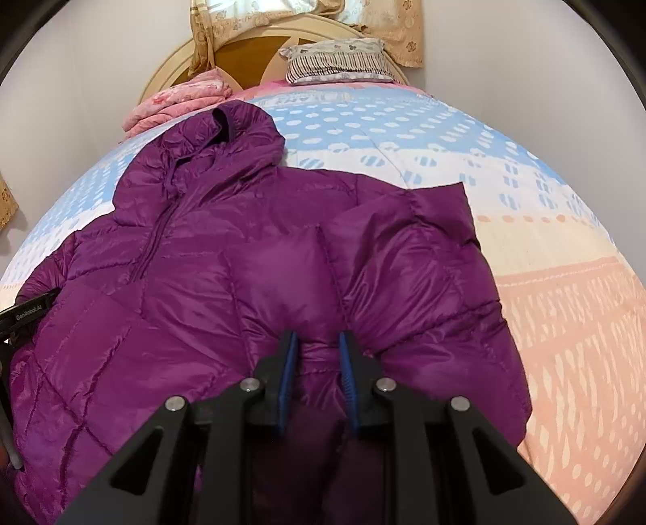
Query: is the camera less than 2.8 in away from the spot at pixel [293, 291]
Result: No.
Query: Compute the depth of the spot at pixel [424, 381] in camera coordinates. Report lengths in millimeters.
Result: It's roughly 84 mm from the lens.
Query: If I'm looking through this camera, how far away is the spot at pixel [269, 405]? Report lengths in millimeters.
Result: Approximately 67 mm.
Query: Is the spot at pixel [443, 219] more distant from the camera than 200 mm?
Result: No.
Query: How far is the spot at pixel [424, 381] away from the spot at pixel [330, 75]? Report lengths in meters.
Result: Just about 1.215 m.
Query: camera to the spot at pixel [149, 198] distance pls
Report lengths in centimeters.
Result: 19.9 cm, roughly.
